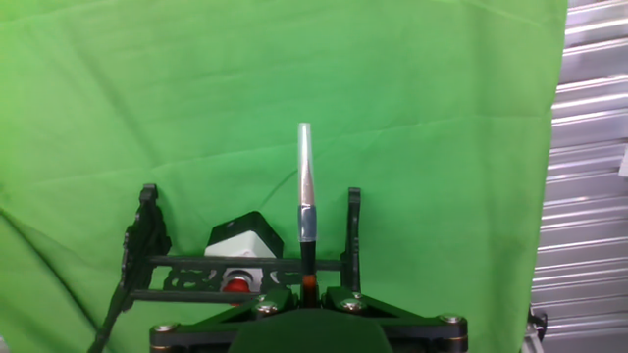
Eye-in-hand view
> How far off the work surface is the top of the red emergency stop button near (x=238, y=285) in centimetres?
Roughly 10.1 cm.
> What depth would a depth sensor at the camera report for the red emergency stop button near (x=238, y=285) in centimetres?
Roughly 49.0 cm.
